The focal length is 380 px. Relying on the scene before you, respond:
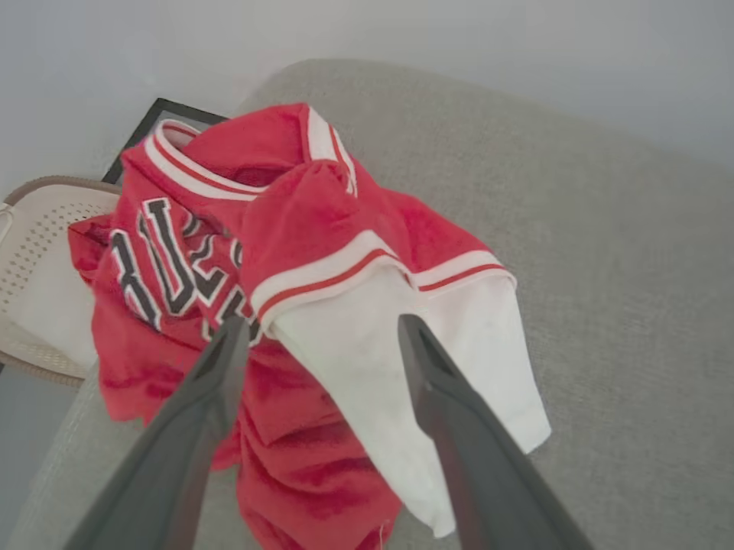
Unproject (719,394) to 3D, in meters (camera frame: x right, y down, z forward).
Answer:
(0.203, 0.069, 0.230)

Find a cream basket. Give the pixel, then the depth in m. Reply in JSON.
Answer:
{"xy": [17, 259], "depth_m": 0.479}

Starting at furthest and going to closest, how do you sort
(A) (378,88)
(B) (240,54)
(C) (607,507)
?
(B) (240,54), (A) (378,88), (C) (607,507)

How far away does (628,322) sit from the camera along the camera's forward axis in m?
0.24

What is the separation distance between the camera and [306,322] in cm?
15.4

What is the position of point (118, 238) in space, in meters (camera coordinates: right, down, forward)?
(-0.142, -0.021, 0.202)

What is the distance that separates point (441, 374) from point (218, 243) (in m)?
0.15

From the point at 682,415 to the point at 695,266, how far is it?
10.5cm

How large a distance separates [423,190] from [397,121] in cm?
7.3

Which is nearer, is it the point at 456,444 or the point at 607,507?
the point at 456,444

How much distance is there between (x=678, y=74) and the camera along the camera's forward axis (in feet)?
1.12

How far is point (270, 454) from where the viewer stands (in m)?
0.16

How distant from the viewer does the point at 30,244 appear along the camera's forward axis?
49.1 centimetres

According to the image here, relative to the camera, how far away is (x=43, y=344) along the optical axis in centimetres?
44.9

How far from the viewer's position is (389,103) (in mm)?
317

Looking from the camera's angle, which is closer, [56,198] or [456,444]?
[456,444]

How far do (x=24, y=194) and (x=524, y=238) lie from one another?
623 millimetres

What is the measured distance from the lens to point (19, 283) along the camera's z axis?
48.3 cm
